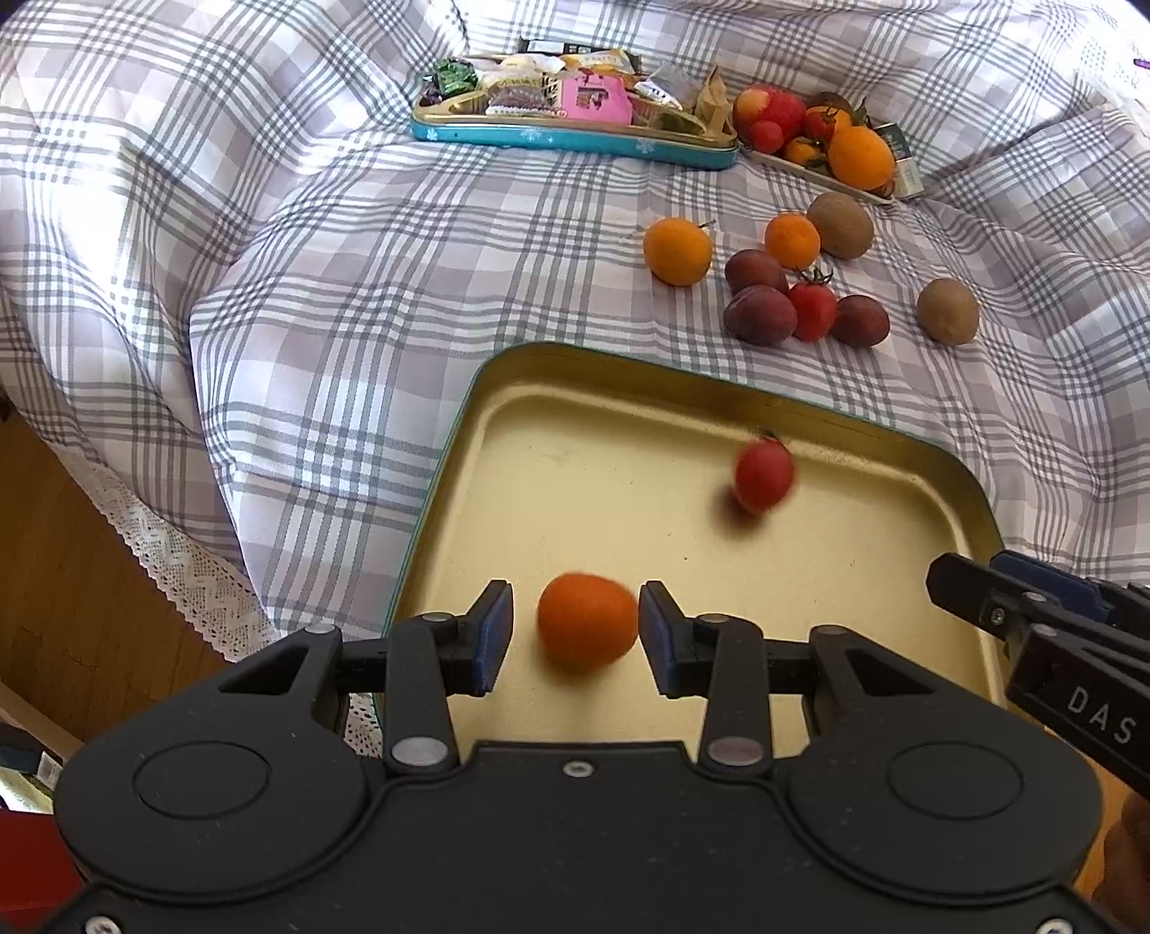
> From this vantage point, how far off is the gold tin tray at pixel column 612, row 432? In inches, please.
10.8 inches
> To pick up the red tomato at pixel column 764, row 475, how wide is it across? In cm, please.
3.6 centimetres
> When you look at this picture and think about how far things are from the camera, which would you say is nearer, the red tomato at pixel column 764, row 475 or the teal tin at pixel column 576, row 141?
the red tomato
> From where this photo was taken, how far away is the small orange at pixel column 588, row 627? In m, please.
0.186 metres
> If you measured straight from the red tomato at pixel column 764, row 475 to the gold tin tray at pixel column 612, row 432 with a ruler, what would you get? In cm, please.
8.0 centimetres
